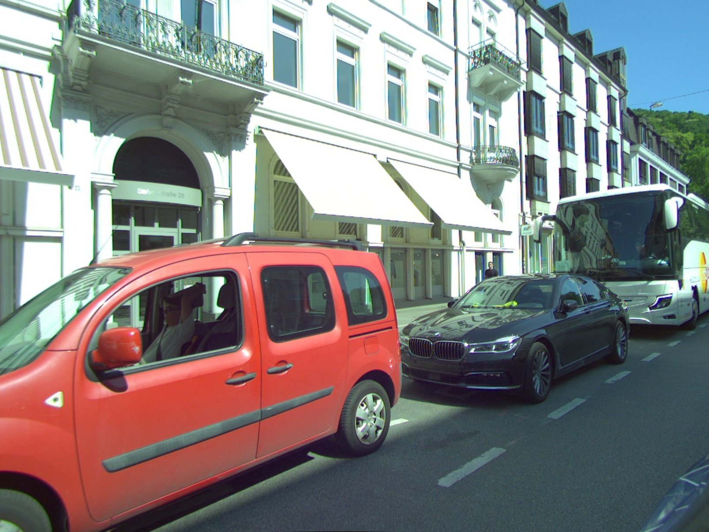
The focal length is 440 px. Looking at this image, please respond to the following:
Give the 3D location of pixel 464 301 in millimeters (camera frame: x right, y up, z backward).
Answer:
(1726, -535, -7025)

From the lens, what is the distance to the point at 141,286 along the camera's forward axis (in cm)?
253

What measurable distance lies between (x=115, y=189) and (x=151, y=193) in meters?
0.72

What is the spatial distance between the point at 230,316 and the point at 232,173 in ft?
23.1

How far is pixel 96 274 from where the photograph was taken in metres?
2.73

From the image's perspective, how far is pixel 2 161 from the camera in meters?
5.82

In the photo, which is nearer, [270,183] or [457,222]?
[270,183]

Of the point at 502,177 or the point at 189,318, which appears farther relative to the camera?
the point at 502,177

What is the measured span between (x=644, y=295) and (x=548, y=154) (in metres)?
16.1

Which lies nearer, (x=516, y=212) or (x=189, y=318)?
(x=189, y=318)

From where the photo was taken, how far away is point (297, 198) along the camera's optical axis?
12905 millimetres

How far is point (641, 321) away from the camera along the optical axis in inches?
384

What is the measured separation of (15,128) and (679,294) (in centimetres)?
1268

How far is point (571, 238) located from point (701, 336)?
3.55 meters

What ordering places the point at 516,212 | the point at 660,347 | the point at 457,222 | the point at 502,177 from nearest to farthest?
the point at 660,347
the point at 457,222
the point at 502,177
the point at 516,212

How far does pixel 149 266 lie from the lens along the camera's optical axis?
8.58 ft

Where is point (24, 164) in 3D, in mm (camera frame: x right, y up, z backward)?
(-4594, 1360, -5953)

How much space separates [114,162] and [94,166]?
0.92 m

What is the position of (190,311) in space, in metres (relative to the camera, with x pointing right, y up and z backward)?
(-1.38, -0.37, -3.64)

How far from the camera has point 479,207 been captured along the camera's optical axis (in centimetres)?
1626

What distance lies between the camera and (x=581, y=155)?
92.8ft

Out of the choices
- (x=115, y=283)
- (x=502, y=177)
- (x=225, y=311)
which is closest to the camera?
(x=115, y=283)

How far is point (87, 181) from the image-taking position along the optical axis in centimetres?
852
